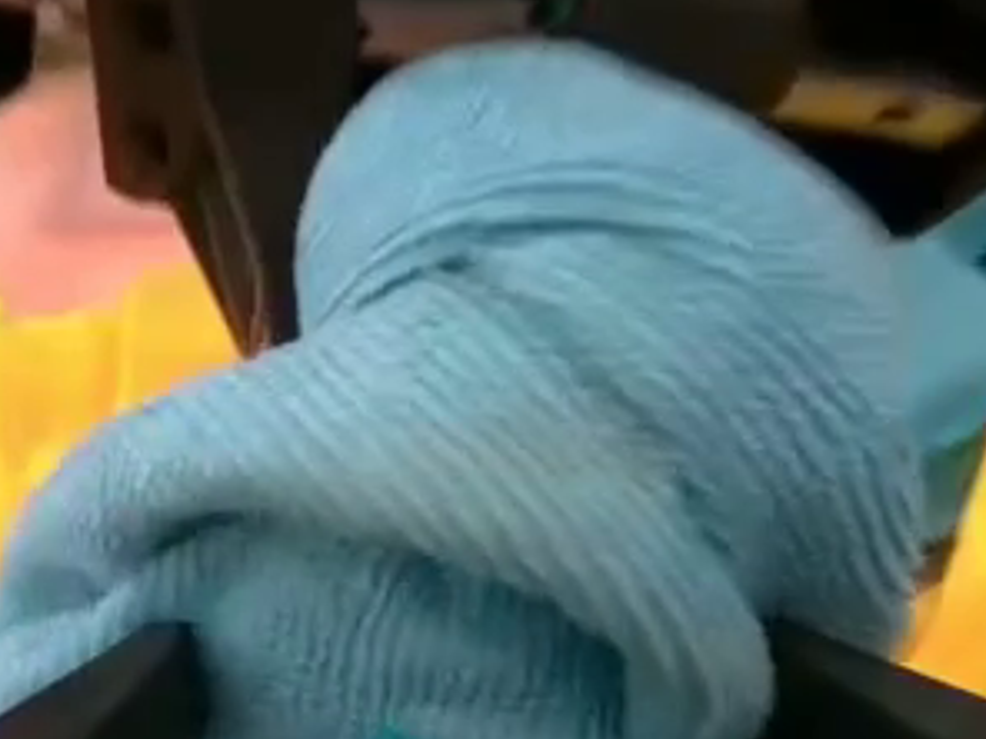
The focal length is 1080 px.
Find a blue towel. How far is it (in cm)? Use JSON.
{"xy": [557, 461], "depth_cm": 9.1}
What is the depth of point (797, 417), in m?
0.09
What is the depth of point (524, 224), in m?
0.10
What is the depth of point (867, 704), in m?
0.08
